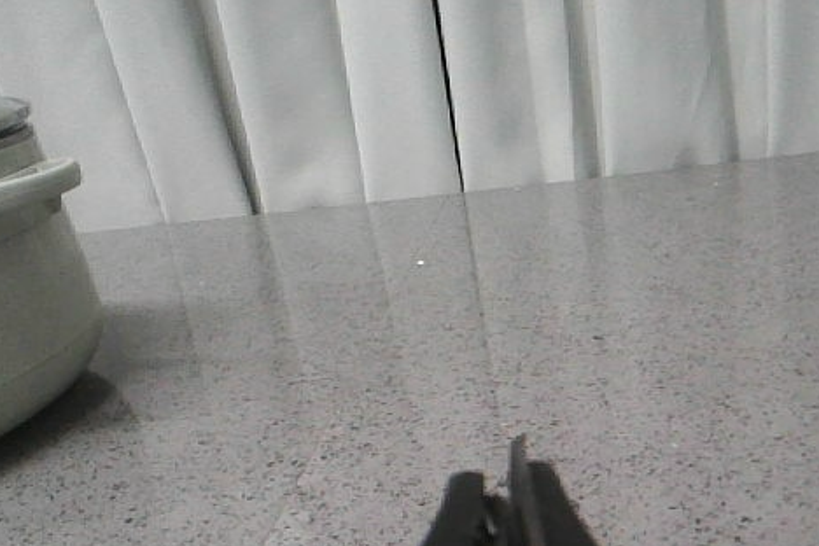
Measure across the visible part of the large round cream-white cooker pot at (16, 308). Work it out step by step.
True size ≈ 15.6 cm
Opposite edges: (17, 100), (17, 424)
Size in pixels = 424 − 100 = 324 px
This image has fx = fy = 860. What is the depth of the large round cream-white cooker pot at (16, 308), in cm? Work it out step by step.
Distance from the camera = focal length × true size / size in pixels = 860 × 15.6 / 324 = 41.4 cm
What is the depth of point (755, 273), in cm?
49.3
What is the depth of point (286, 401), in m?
0.417
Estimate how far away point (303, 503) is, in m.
0.329
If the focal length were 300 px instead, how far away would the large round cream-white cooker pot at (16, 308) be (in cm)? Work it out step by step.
Distance from the camera = focal length × true size / size in pixels = 300 × 15.6 / 324 = 14.4 cm
